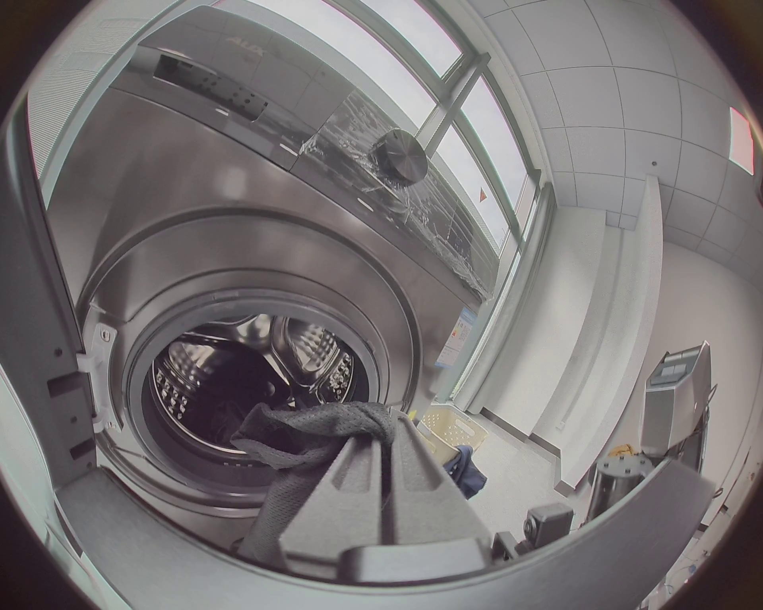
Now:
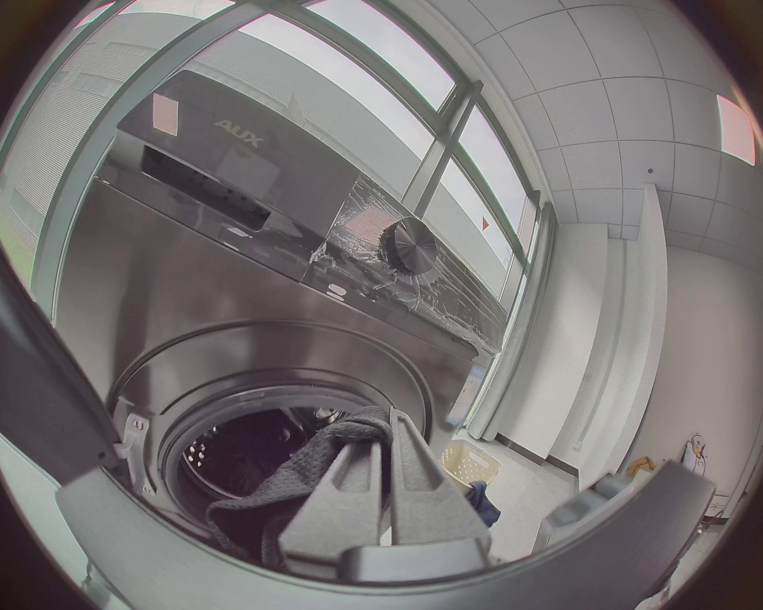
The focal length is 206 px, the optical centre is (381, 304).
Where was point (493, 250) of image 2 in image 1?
[489, 224]
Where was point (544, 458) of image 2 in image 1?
[527, 435]
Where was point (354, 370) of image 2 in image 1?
[339, 282]
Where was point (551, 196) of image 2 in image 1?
[552, 176]
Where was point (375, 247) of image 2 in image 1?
[365, 149]
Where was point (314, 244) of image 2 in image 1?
[305, 136]
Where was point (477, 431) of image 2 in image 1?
[463, 404]
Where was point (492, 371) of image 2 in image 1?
[481, 344]
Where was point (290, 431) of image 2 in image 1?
[275, 384]
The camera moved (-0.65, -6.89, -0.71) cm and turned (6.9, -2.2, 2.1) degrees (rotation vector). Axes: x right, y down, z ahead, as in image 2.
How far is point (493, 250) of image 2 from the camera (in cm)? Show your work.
Match in image 1: (489, 224)
Lens distortion: too large to triangulate
Depth ≈ 170.2 cm
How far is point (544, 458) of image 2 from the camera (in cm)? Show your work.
Match in image 1: (527, 435)
Lens distortion: too large to triangulate
Depth ≈ 141.0 cm
